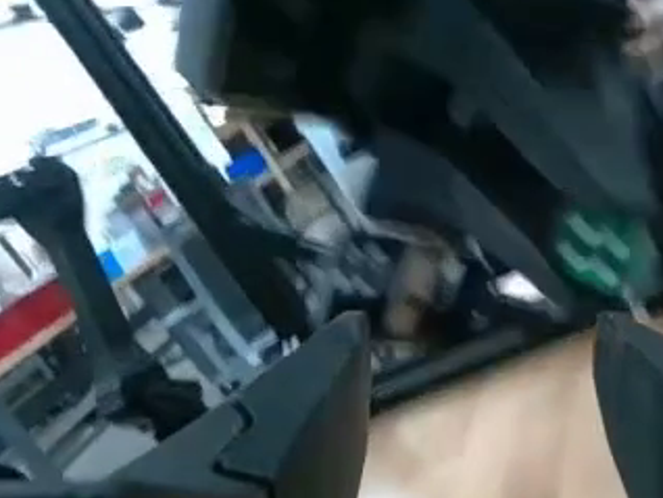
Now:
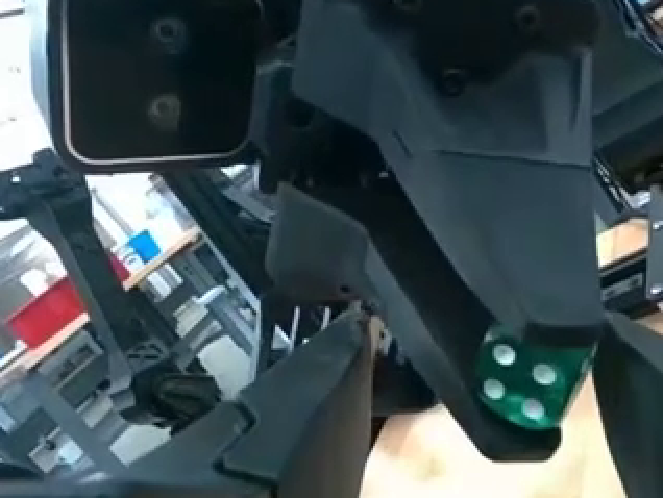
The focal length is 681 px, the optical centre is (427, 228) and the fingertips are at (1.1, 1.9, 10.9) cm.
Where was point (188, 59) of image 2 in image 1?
[310, 28]
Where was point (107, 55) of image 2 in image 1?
[254, 20]
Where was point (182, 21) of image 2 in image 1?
[308, 0]
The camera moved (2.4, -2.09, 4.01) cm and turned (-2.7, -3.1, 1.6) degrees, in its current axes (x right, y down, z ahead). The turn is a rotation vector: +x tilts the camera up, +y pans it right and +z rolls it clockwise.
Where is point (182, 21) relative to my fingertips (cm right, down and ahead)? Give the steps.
Same point in image 1: (308, 0)
Lens distortion: small
Without the rotation = (308, 0) rotated by (2.7, 3.1, -1.6) degrees = (337, -31)
Parallax in x = 337 − 182 = 155 px
Pixels from centre = 337 − 427 = -90 px
Depth = (focal length × move right − pixels from centre × move ahead) ÷ parallax = (681 × 2.4 − (-90) × 4.01) ÷ 155 = (1634.4 − (-360.9)) ÷ 155 = 1995.3 ÷ 155 = 12.9 cm
Right of the camera = (x − centre x) × depth ÷ focal length = (182 − 427) × 12.9 ÷ 681 = -4.6 cm
Down from the camera = (y − centre y) × depth ÷ focal length = (21 − 228) × 12.9 ÷ 681 = -3.9 cm
From the fingertips = (right, down, depth) − fingertips = (-4.6, -3.9, 12.9) − (1.1, 1.9, 10.9) = (-5.7, -5.8, 2.0) cm
Between the fingers? no
